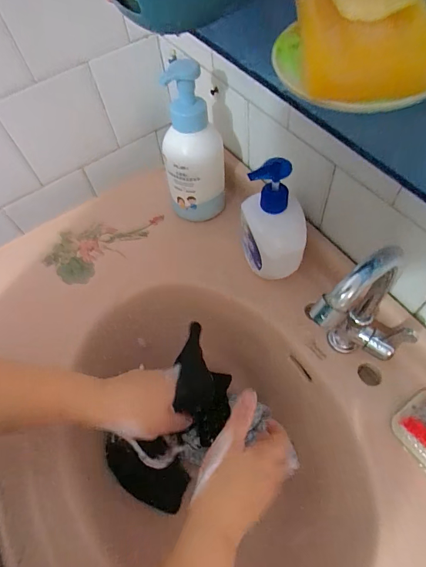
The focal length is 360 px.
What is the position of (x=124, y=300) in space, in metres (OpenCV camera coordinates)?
(-0.123, 0.025, 0.493)

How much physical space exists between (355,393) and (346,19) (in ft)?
1.151

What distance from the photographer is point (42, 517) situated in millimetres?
345

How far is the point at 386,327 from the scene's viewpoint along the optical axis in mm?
408

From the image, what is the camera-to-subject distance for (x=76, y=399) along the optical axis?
32.2cm

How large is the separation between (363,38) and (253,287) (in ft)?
1.051

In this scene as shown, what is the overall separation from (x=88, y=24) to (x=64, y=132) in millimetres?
161

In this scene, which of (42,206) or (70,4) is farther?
(42,206)

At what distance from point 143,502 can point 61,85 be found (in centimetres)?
57.7

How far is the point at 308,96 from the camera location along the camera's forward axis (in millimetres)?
197

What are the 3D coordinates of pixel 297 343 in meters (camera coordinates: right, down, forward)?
(0.104, 0.075, 0.436)

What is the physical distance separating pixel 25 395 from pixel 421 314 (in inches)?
16.01

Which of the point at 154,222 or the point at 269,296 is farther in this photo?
the point at 154,222

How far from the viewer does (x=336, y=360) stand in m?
0.419

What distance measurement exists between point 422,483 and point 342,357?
0.469ft

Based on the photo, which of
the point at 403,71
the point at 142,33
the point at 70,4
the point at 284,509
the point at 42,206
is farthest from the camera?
the point at 42,206

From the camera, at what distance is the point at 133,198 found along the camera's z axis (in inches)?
22.48

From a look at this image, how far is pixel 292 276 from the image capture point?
0.469 metres

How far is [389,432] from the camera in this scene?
0.375m

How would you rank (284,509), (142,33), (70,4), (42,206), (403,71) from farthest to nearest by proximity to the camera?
1. (42,206)
2. (142,33)
3. (70,4)
4. (284,509)
5. (403,71)

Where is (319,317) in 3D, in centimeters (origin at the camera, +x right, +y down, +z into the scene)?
(7.6, 2.5, 25.4)

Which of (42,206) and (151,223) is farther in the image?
(42,206)

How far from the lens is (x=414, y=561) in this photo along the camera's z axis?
1.031 ft
